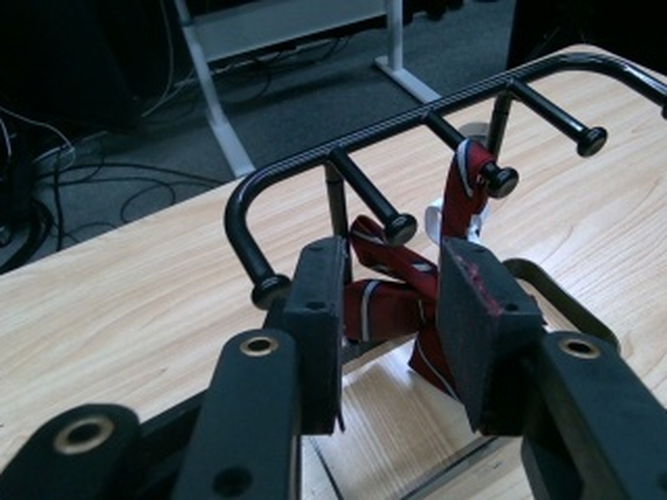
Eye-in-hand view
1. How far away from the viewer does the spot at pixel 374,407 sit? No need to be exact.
It's about 290mm away.
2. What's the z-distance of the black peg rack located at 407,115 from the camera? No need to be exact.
Its depth is about 187mm.
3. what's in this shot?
A black two-jaw gripper is in front of a rack with pegs on a wooden-looking table, with a striped necktie-like cloth hanging from one peg.
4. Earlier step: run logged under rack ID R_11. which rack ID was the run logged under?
It was logged under R_11.
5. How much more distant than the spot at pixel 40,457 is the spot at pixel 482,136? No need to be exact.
Around 428mm deeper.
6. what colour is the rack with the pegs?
The rack is black.
